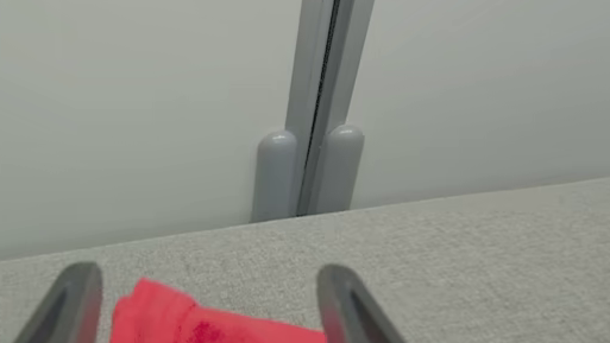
(1) Depth reading at the grey post at (319, 70)? Report lengths in cm.
Solution: I'd say 54.8 cm.
(2) What's the camera depth reading for the spot at (289, 146)? Report lengths in cm.
Solution: The depth is 57.4 cm.
(3) At what distance from the camera does the spot at (220, 204) appear? Report lengths in cm.
Solution: Depth: 60.0 cm.
(4) Taking depth into account, what's the distance between the grey post at (319, 70) and the spot at (289, 146)? Report lengths in cm.
Solution: 7.7 cm
(5) Which object has the greater depth, the spot at (442, 171) or the spot at (264, 0)?
Solution: That's the spot at (442, 171).
(6) how about the spot at (104, 37), is it farther than 90 cm from the camera
Solution: No
(7) Let me know the depth of the spot at (344, 42). Report lengths in cm.
Solution: The spot at (344, 42) sits about 54.4 cm away.
(8) Kindly provide the distance between the spot at (104, 37) and the spot at (220, 204). Report lengths in cm.
Solution: It comes to 21.1 cm.
